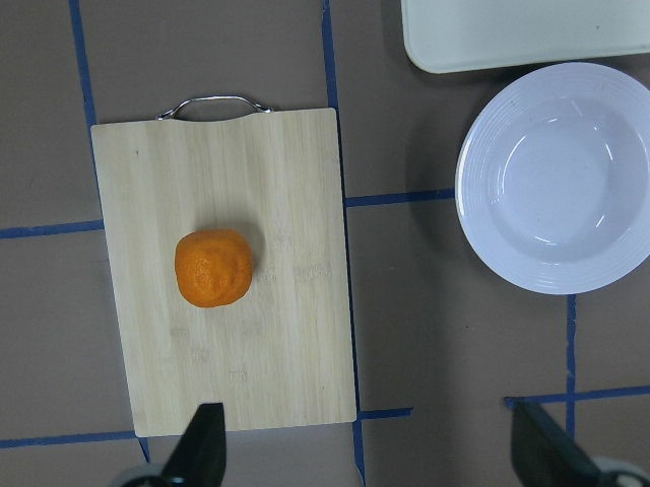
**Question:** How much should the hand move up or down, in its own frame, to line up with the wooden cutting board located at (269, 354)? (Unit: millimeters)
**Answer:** 97 down

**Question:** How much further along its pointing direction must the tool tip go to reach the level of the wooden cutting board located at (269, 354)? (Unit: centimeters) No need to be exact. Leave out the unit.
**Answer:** 33

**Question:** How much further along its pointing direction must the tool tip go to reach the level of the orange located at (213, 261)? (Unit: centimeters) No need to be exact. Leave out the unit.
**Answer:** 26

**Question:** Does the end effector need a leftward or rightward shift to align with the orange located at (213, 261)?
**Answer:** left

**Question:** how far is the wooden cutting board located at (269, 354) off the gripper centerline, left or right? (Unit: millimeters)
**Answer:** 77 to the left

